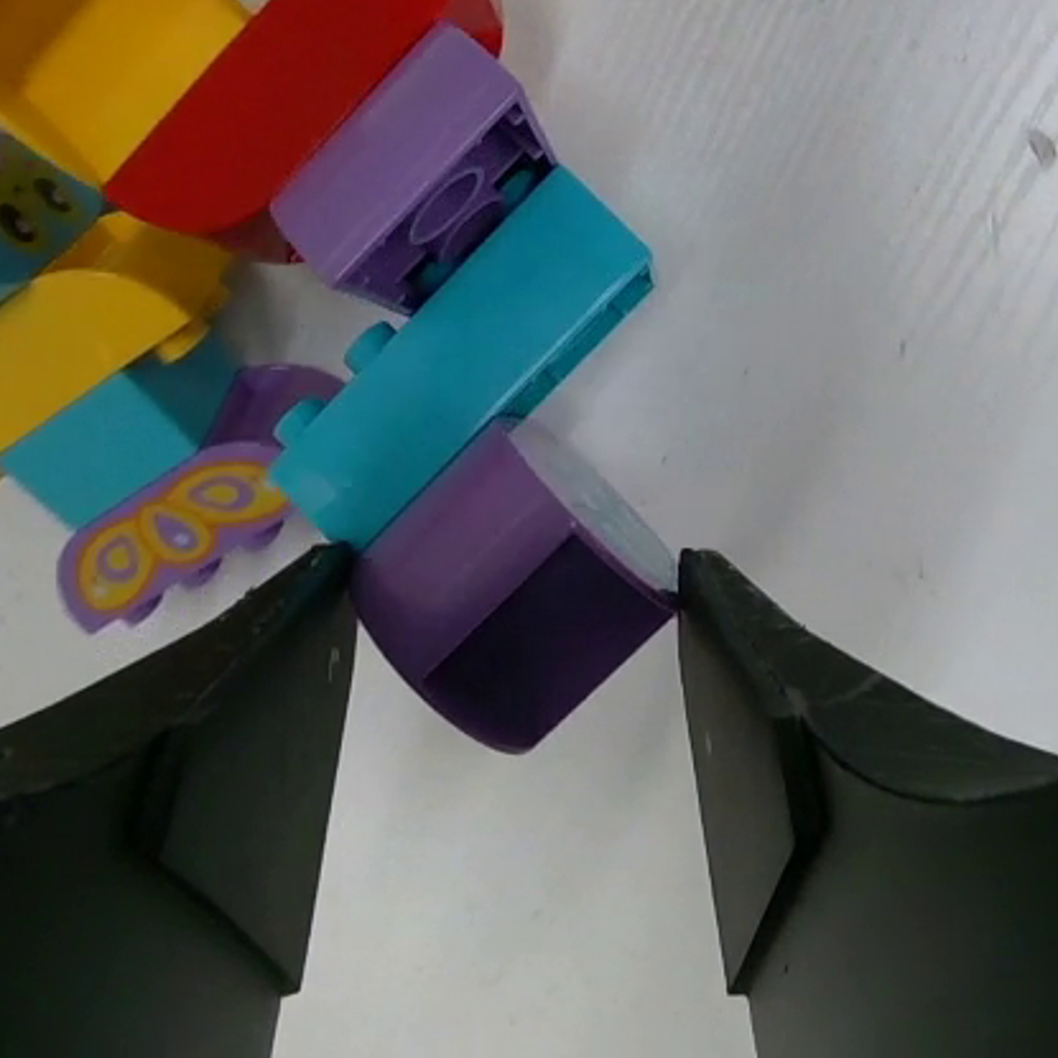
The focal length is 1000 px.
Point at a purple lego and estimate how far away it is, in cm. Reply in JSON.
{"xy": [508, 592], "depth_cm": 13.4}
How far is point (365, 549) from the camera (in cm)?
14.1
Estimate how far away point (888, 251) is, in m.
0.184
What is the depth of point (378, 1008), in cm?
26.3
